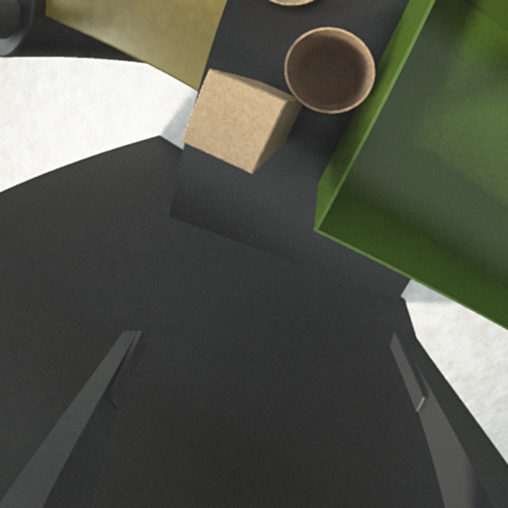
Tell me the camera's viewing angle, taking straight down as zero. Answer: 30°
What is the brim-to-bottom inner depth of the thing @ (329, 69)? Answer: 0.073 m
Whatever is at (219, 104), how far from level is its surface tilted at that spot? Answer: 0°
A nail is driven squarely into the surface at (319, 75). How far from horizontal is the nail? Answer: 90°
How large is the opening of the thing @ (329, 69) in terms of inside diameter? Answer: 0.048 m
